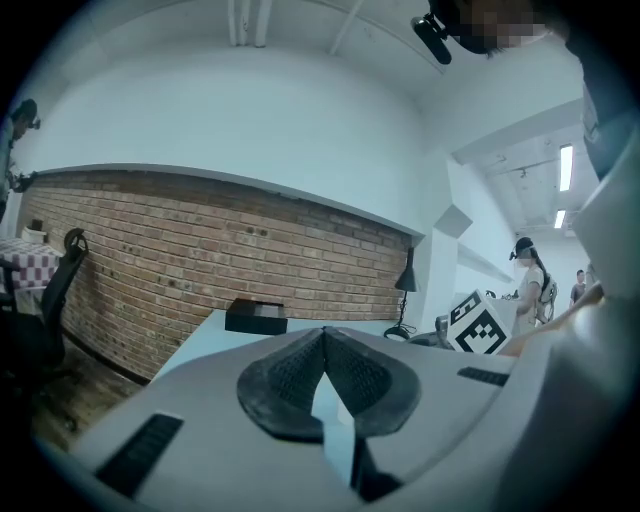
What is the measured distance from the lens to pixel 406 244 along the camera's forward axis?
1095 millimetres

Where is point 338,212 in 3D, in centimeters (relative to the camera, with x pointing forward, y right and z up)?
(91.0, 10.7, 26.1)

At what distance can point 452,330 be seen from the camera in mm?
151

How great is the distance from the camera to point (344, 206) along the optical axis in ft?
2.652

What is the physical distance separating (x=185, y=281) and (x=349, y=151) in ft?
3.841

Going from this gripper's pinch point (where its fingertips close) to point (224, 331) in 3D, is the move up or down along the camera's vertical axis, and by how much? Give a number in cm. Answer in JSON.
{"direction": "down", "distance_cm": 25.1}

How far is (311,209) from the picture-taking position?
33.72 inches

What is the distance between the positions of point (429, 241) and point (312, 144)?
0.991m

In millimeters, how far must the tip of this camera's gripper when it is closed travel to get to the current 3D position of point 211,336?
582

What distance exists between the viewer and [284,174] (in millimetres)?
674

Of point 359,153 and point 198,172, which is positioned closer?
point 198,172

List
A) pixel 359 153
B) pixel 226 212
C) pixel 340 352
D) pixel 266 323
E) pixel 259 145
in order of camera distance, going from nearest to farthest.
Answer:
pixel 340 352, pixel 266 323, pixel 259 145, pixel 226 212, pixel 359 153

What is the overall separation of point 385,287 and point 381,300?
0.097 m

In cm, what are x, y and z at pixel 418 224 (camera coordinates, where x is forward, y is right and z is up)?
(96.6, 69.6, 21.7)

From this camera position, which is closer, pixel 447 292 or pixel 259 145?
pixel 259 145

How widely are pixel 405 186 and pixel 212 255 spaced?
4.187ft

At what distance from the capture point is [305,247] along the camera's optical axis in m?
0.843

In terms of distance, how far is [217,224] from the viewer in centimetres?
69.4

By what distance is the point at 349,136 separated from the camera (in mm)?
797

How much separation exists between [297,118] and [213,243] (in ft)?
2.750

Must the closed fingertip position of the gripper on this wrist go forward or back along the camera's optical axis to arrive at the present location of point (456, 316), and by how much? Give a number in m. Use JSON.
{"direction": "forward", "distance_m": 0.052}

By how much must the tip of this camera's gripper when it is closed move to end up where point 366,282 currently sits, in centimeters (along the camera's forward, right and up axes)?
(85.7, 29.1, -13.0)

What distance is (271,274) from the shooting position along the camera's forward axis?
0.782 meters

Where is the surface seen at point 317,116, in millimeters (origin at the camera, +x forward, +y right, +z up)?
(730, -22, 840)

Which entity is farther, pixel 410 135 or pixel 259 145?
pixel 410 135

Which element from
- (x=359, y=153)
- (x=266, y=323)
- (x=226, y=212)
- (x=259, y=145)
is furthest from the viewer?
(x=359, y=153)

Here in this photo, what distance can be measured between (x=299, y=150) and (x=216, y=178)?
1.484ft
